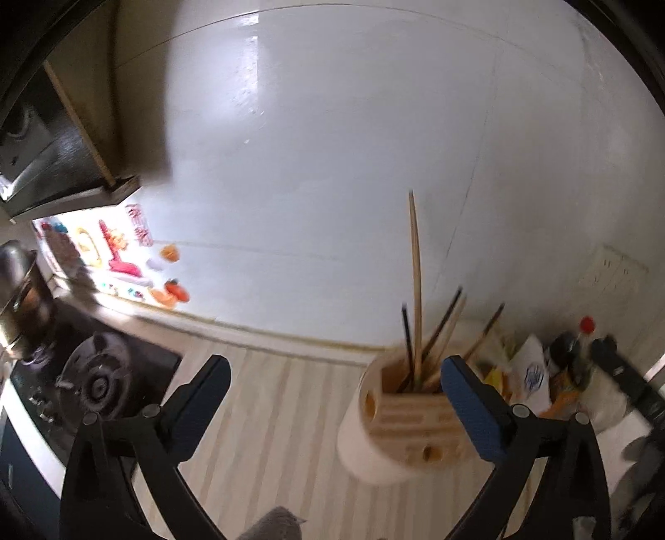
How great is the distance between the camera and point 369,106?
0.595 feet

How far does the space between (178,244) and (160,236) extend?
0.120ft

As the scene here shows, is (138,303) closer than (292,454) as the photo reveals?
No

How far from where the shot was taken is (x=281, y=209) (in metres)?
0.26

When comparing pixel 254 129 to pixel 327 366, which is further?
pixel 327 366

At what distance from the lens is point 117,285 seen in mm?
416

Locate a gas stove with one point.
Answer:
(100,378)

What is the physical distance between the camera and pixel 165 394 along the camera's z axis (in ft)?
1.12

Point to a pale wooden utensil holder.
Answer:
[399, 431]

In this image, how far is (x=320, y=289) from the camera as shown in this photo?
1.103ft

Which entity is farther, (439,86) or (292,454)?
(292,454)

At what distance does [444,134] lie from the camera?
18.7cm

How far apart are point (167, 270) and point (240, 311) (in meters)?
0.14

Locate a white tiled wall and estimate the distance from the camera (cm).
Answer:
(332, 166), 22.5 cm

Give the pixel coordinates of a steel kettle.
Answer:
(17, 290)

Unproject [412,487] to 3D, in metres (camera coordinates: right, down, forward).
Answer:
(0.117, 0.295, 0.262)

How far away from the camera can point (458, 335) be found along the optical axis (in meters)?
0.33

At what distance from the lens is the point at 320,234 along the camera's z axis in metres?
0.28

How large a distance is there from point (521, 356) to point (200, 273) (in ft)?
1.59

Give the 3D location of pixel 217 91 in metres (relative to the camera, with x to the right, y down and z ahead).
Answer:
(-0.111, -0.186, 0.175)

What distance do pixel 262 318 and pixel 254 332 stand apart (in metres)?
0.04

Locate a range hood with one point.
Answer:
[45, 149]
